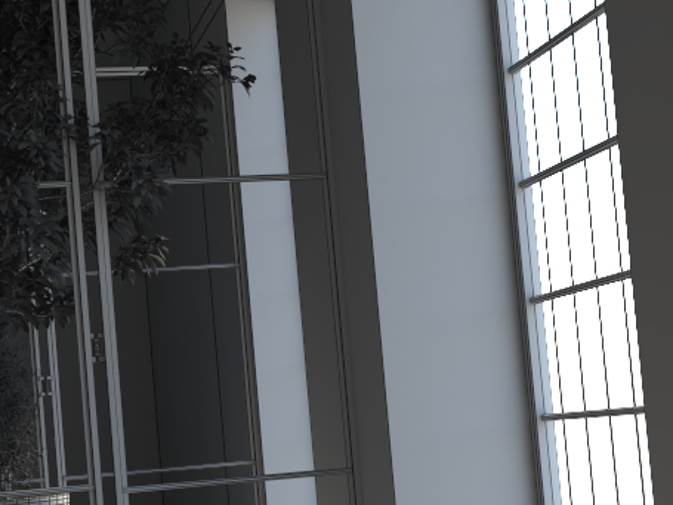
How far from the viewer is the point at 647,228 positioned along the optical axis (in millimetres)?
2970

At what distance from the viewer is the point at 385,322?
4681 mm

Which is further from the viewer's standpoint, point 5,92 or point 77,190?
point 5,92

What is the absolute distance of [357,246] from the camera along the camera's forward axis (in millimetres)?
4874

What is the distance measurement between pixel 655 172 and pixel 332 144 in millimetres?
2306

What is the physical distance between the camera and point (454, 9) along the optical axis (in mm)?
4948

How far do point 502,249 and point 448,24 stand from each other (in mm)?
843

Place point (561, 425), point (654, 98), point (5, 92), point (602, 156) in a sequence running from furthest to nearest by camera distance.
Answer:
point (5, 92) > point (561, 425) > point (602, 156) > point (654, 98)

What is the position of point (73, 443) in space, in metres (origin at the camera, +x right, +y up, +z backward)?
(-2.12, -1.53, -10.36)

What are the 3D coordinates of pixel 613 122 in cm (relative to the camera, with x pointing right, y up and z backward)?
(85, 40, -424)

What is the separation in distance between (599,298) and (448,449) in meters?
0.78

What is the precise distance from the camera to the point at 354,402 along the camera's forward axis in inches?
196

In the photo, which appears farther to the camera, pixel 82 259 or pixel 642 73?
pixel 82 259

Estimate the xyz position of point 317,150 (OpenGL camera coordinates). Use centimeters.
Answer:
(-8, 40, -530)

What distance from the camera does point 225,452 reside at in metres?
8.14

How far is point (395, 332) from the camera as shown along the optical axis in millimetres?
4686

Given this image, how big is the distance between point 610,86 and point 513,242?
80 cm

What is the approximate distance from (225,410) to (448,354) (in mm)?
3578

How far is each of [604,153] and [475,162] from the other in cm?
67

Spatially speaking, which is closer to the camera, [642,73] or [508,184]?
[642,73]

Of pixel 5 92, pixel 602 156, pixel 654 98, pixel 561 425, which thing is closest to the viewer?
pixel 654 98

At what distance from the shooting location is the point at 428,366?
4701 millimetres

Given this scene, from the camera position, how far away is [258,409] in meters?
7.28
